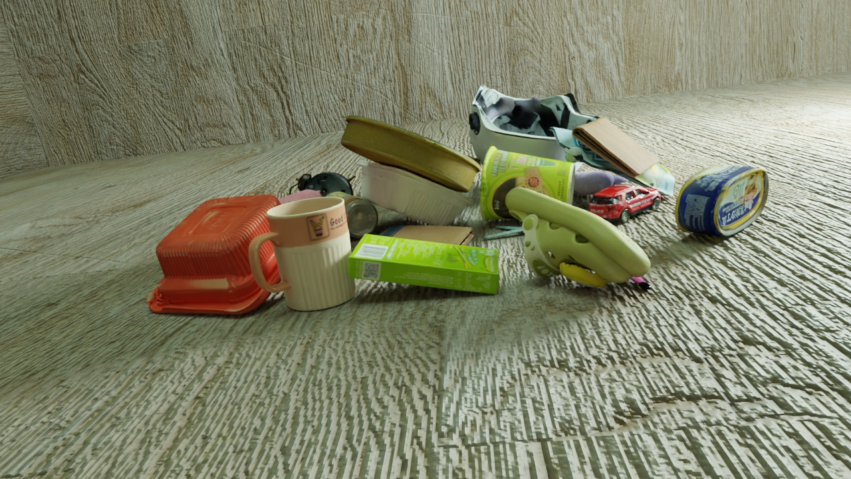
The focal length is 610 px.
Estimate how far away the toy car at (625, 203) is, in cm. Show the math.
Edge pixels: (594, 213), (656, 188)
True size ≈ 9.2 cm
Apparent size = √((656 - 594)² + (213 - 188)²) = 67 px
Depth = focal length × true size / apparent size = 610 × 9.2 / 67 = 83.8 cm
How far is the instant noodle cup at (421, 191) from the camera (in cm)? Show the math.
Edge pixels: (360, 166), (471, 202)
True size ≈ 17.6 cm
Apparent size = √((471 - 360)² + (202 - 166)²) = 117 px
Depth = focal length × true size / apparent size = 610 × 17.6 / 117 = 91.8 cm
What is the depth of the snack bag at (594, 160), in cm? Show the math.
Edge pixels: (556, 140), (674, 184)
True size ≈ 19.1 cm
Apparent size = √((674 - 556)² + (184 - 140)²) = 126 px
Depth = focal length × true size / apparent size = 610 × 19.1 / 126 = 92.5 cm
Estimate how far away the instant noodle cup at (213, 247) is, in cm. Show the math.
Edge pixels: (156, 255), (275, 256)
True size ≈ 14.2 cm
Apparent size = √((275 - 156)² + (256 - 255)²) = 119 px
Depth = focal length × true size / apparent size = 610 × 14.2 / 119 = 72.8 cm
